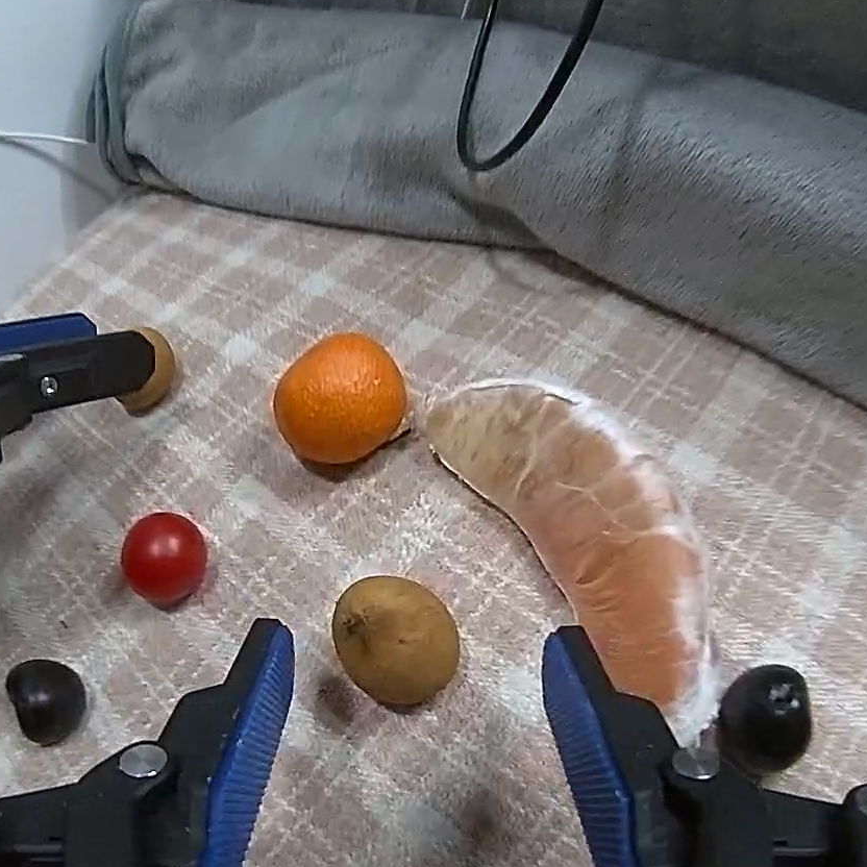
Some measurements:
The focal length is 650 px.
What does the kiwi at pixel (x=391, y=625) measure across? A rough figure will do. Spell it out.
Three centimetres.

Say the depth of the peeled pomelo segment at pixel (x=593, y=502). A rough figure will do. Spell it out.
Fourteen centimetres.

